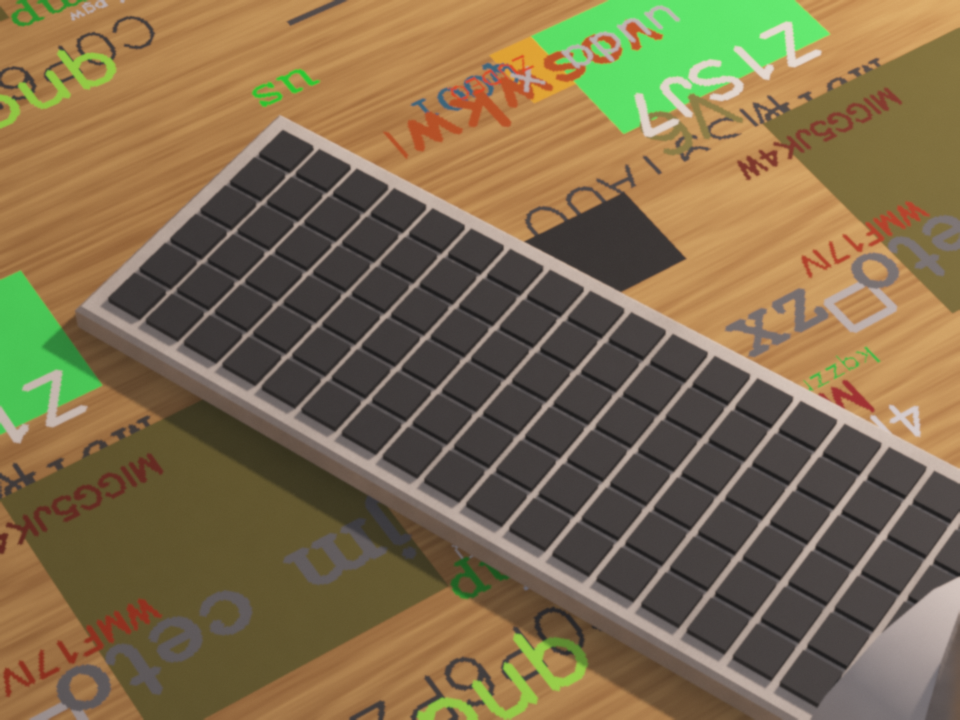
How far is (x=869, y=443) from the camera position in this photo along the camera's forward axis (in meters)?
0.94

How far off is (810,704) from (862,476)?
0.332 feet

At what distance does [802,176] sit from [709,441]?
157 mm

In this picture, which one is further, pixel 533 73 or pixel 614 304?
pixel 533 73

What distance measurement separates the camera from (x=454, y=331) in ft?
3.21

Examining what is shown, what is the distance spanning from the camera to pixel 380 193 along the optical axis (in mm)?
1023

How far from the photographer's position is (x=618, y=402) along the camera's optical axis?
0.95 meters

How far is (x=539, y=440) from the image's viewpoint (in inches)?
37.16

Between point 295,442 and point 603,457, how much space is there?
0.381ft

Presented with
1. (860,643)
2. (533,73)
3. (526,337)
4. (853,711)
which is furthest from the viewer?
(533,73)

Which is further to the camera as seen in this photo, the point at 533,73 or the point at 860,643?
the point at 533,73

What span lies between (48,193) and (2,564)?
185 millimetres

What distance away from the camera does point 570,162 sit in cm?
105.6

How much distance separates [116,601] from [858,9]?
430mm

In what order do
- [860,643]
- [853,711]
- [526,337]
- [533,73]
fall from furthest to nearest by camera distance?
[533,73] → [526,337] → [860,643] → [853,711]

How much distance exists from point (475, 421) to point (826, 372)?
0.14 meters

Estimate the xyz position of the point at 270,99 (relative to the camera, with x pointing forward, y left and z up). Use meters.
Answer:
(1.080, 0.089, 0.111)

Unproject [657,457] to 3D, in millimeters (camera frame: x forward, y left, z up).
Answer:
(939, -66, -36)

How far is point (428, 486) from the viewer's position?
3.065 feet

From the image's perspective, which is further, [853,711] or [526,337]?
[526,337]

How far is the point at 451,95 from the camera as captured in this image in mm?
1081

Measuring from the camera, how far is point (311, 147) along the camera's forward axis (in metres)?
1.04

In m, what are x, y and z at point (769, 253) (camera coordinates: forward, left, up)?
(1.025, -0.117, 0.043)
